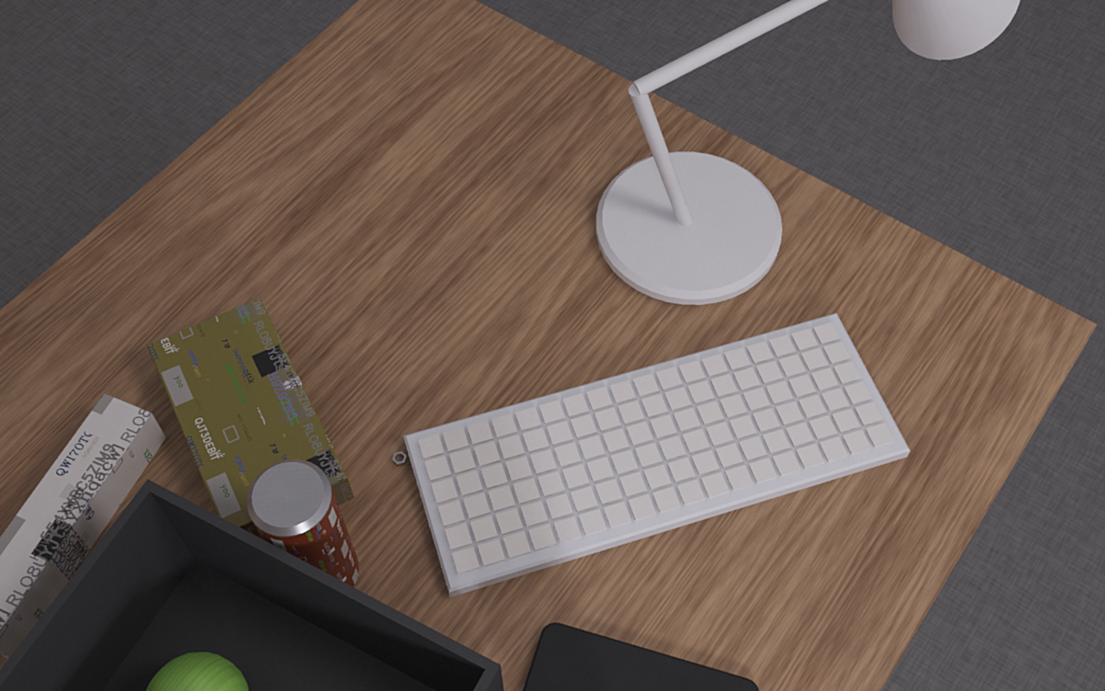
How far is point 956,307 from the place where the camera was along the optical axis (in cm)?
99.8

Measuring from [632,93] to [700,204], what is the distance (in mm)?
196

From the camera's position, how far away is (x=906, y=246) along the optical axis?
3.381 ft

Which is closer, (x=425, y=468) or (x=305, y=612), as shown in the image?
(x=305, y=612)

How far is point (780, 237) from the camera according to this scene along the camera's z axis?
1.02 metres

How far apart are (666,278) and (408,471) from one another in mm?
260

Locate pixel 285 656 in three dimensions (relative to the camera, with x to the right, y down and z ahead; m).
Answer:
(-0.185, 0.214, 0.845)

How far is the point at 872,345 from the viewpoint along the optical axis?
97.9 cm

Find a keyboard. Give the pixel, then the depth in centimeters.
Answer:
(648, 452), 91.1 centimeters

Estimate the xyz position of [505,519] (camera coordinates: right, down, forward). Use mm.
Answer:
(-34, 126, 883)

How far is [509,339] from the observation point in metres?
0.98

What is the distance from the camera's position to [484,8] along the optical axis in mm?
1184

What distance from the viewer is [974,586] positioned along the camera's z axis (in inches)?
71.66

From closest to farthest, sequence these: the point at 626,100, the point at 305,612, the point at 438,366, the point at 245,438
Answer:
the point at 305,612, the point at 245,438, the point at 438,366, the point at 626,100

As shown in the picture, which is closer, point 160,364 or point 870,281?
point 160,364

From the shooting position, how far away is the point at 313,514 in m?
0.76

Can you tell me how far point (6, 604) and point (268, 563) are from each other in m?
0.20

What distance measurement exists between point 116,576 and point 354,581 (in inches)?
6.40

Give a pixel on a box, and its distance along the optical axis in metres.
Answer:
[242, 407], 0.911 metres
